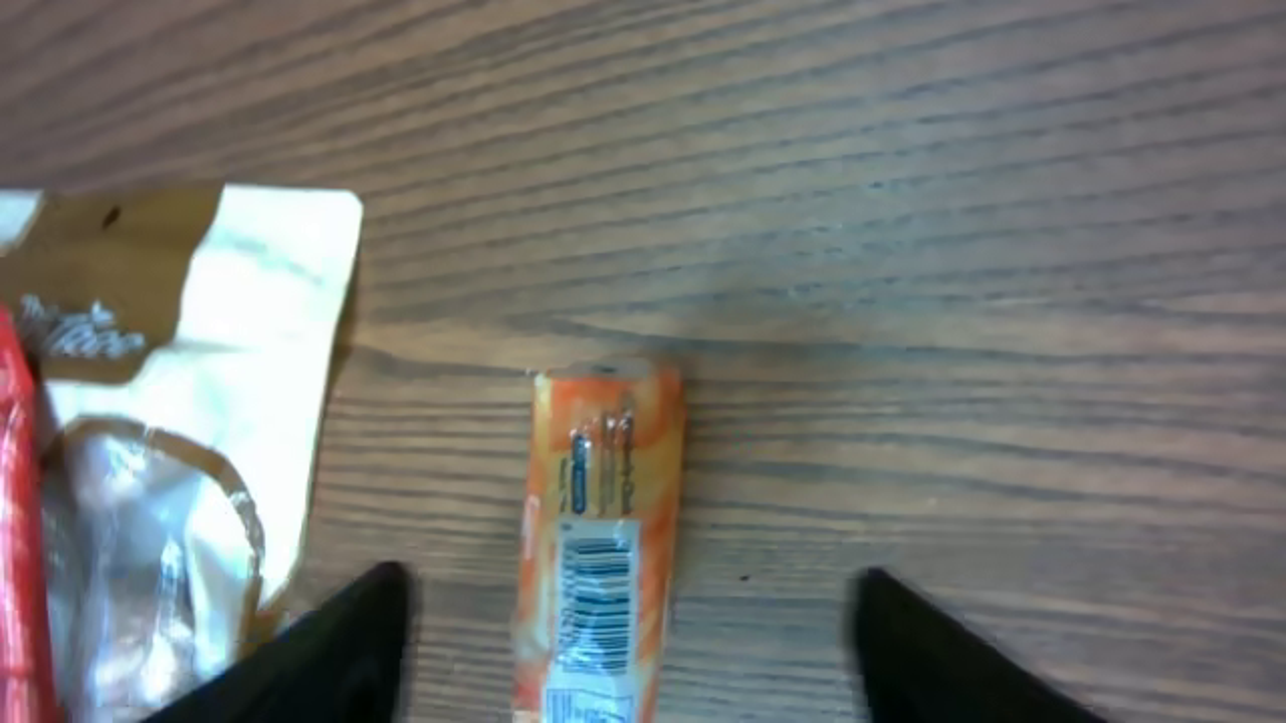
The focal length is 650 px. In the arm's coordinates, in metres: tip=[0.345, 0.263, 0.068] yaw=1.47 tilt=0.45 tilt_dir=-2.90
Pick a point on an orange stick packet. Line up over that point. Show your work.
Orange stick packet: pixel (601, 553)
Spot straight below the gripper: (659, 547)
Offset right in the image ≈ -0.010 m
Offset up in the image ≈ -0.001 m
Image right, in the arm's axes = (cos(yaw), sin(yaw)) = (cos(1.47), sin(1.47)) = (0.101, 0.995)
Image up, in the arm's axes = (-sin(yaw), cos(yaw)) = (-0.995, 0.101)
Move = offset right × image right + offset up × image up = -0.010 × (0.101, 0.995) + (-0.001) × (-0.995, 0.101) = (0.000, -0.010) m
Target = tip + move = (0.345, 0.263) + (0.000, -0.010) = (0.345, 0.253) m
Length of the move = √(0.000² + (-0.010)²) = 0.010 m
Lined up before moving (within 0.02 m)? 0.010 < 0.02, so yes
